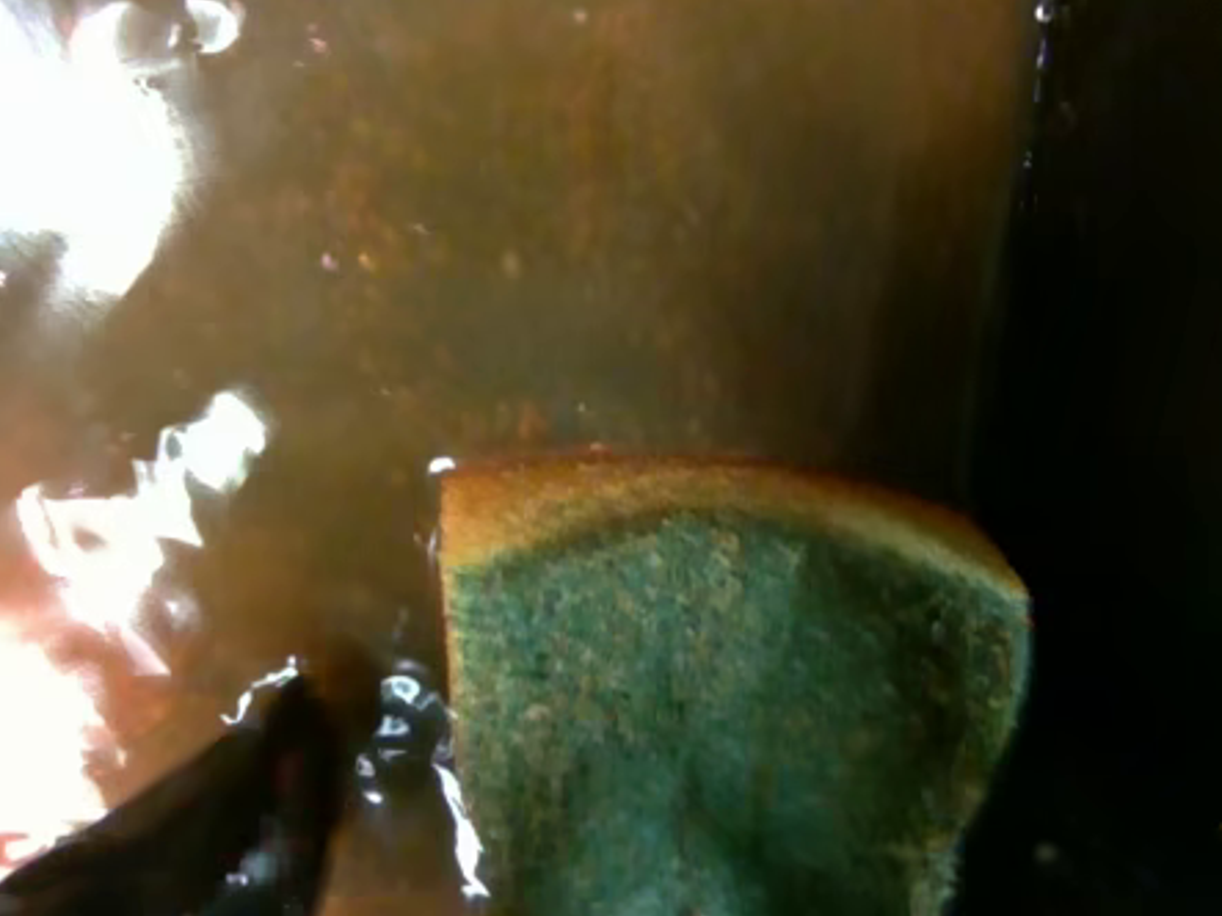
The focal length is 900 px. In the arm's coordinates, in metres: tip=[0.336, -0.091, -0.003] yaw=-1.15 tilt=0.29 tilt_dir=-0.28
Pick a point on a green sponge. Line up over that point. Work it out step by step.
Green sponge: pixel (726, 699)
Going straight down, the gripper lands at: (651, 741)
Error right in the picture ≈ 0.005 m
Error up in the picture ≈ 0.011 m
Picture right, in the arm's axes = (cos(yaw), sin(yaw)) = (cos(-1.15), sin(-1.15)) = (0.408, -0.913)
Picture up, in the arm's axes = (-sin(yaw), cos(yaw)) = (0.913, 0.408)
Move = error right · picture right + error up · picture up = 0.005 · (0.408, -0.913) + 0.011 · (0.913, 0.408) = (0.012, 0.000) m
New position = tip + move = (0.336, -0.091) + (0.012, 0.000) = (0.348, -0.091) m
Length of the move = √(0.012² + 0.000²) = 0.012 m
Already lined up (within 0.02 m)? 0.012 < 0.02, so yes
